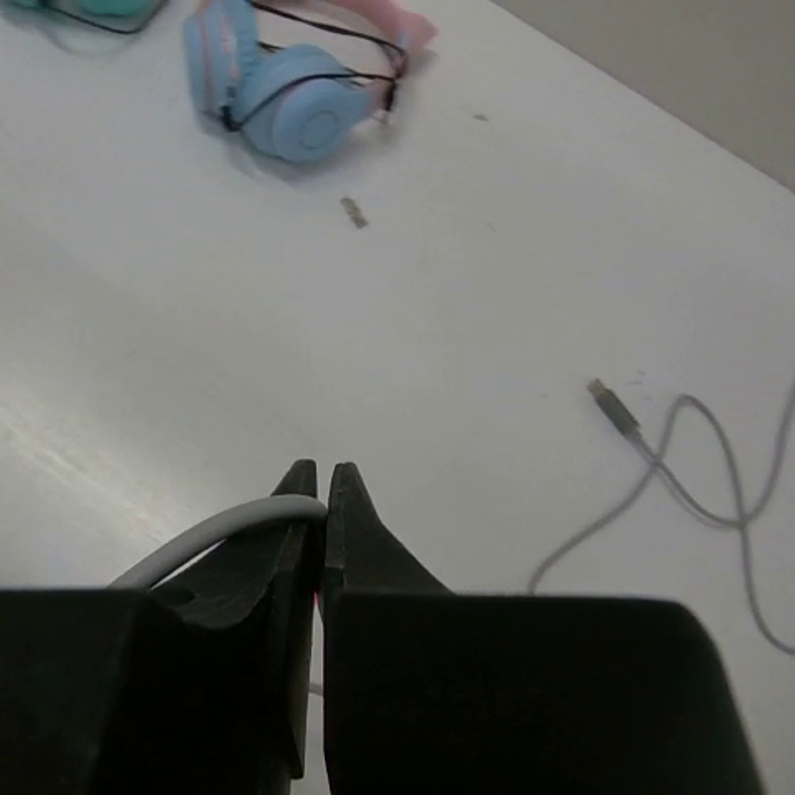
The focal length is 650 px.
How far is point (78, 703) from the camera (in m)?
0.03
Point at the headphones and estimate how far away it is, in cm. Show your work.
Pixel: (293, 100)
Edge pixels: (189, 81), (398, 81)
Size in pixels = 398 - 189 = 209 px
Real size ≈ 16.0 cm
Depth = focal length · real size / size in pixels = 650 · 16.0 / 209 = 49.8 cm
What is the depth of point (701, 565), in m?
0.46
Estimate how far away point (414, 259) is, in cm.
50.9
